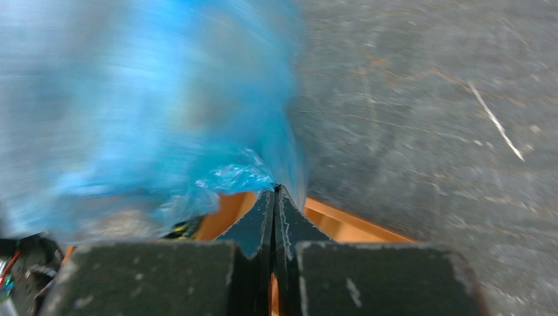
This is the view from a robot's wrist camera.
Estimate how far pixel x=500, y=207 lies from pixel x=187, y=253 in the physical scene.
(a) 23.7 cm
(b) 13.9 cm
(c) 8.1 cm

(a) 23.7 cm

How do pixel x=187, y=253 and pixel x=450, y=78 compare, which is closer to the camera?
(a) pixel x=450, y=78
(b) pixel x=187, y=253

(b) pixel x=187, y=253

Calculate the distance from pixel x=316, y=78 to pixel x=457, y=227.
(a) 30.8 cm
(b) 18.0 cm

(b) 18.0 cm

